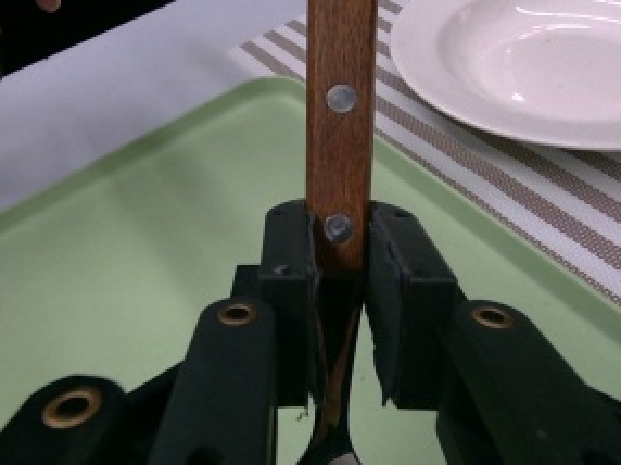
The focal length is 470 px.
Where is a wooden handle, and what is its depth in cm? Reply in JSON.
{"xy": [352, 18], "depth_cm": 8.1}
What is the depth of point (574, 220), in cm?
21.9
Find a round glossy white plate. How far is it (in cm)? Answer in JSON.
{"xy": [574, 46], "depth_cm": 29.6}
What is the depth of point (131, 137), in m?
0.338
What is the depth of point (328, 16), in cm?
8.1
